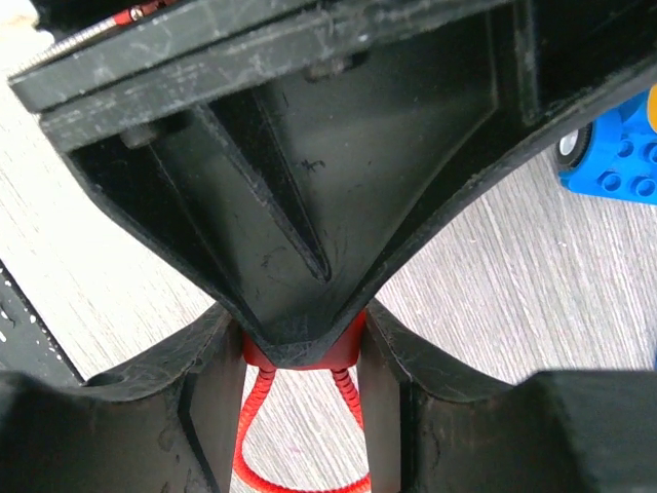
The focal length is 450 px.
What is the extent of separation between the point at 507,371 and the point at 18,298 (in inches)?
12.36

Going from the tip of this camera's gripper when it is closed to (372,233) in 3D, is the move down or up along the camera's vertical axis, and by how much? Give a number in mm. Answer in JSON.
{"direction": "up", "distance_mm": 20}

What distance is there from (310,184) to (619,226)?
0.228 m

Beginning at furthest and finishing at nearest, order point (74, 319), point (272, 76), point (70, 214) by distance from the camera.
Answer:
point (74, 319)
point (70, 214)
point (272, 76)

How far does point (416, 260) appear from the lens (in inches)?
10.04

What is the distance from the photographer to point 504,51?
59 millimetres

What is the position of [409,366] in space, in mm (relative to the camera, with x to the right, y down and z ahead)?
(15, 22, 83)

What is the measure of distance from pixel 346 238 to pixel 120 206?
0.041 m

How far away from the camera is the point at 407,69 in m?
0.065

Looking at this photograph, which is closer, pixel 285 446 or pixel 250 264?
pixel 250 264

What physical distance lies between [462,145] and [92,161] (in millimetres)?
57

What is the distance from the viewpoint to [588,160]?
20.4cm

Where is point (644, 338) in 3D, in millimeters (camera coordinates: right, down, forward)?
(183, 53, 264)

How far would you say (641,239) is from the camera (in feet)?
0.802

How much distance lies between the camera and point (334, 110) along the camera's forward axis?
0.229 feet

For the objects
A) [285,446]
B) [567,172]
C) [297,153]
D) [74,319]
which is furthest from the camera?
[285,446]

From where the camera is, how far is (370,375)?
0.331 feet

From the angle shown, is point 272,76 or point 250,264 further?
point 250,264

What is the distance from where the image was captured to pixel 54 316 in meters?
0.281

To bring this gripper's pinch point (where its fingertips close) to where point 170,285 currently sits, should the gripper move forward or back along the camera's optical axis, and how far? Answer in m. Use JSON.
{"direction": "forward", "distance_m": 0.119}

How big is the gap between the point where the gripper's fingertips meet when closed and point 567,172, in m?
0.153

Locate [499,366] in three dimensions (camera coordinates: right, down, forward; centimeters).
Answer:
(10.4, 7.3, 27.5)

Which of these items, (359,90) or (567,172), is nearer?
(359,90)

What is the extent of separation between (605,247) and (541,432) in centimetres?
25.1

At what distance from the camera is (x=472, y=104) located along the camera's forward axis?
6.8 centimetres

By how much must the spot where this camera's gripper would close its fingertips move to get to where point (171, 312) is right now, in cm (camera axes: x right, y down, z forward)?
(-9.0, 2.4, 12.6)

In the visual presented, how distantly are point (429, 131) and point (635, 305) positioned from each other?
24.9 cm
